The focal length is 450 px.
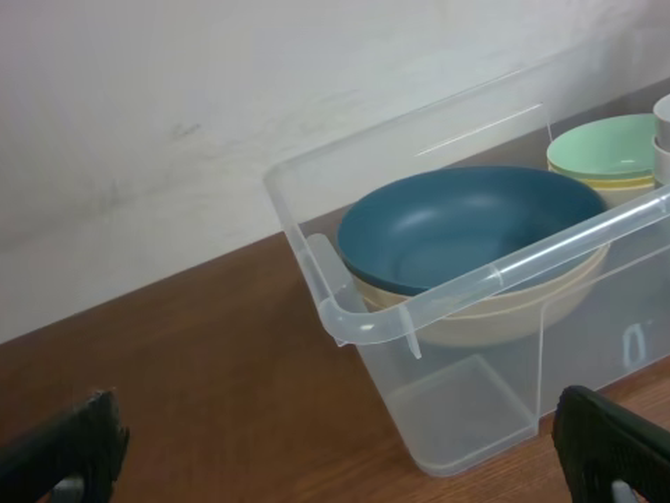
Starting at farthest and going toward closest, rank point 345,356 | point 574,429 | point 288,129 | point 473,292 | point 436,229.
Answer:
point 288,129 > point 436,229 > point 345,356 > point 473,292 > point 574,429

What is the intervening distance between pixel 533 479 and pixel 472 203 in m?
0.25

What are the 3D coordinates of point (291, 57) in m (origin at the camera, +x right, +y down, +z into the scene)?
(-0.053, -0.233, 0.546)

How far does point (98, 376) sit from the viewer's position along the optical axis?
466 millimetres

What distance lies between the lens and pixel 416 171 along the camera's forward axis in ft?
1.46

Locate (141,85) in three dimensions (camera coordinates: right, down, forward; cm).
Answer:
(-22.3, -19.1, 52.5)

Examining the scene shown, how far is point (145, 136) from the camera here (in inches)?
21.56

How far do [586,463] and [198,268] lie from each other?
1.900 ft

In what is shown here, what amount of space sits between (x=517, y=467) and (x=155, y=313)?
43.6cm

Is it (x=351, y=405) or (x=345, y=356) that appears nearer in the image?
(x=351, y=405)

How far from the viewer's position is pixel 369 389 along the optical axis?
335 mm

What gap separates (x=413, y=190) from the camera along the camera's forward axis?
43.3 centimetres

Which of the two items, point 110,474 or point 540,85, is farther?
point 540,85

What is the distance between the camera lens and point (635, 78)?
0.44 m

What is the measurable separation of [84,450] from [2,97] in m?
0.57

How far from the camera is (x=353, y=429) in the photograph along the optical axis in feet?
1.01

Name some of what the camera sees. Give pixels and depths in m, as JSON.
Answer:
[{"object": "cream bowl", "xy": [508, 302], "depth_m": 0.198}]

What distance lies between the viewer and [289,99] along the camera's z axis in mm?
565
